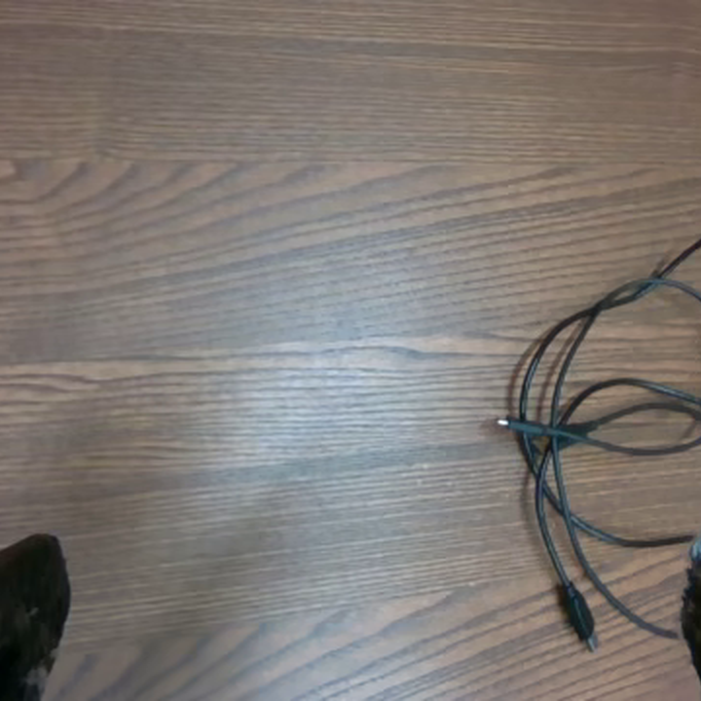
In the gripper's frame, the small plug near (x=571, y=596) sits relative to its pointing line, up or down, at 25.2 cm down.
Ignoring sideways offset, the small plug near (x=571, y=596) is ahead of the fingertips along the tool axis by 22.8 cm.
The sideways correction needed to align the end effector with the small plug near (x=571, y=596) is 12.1 cm to the right.
